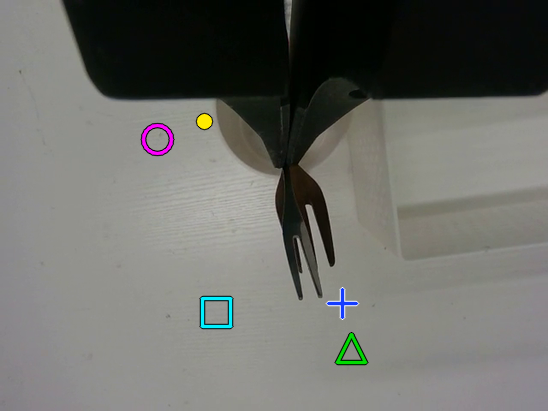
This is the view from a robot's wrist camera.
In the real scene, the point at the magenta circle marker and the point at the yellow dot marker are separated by 41 millimetres, point to point.
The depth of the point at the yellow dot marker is 265 millimetres.
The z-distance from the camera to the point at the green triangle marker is 287 millimetres.
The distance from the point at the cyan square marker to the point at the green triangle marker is 119 millimetres.
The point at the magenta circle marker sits 269 millimetres from the camera.
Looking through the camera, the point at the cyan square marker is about 288 millimetres away.
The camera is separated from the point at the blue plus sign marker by 281 millimetres.
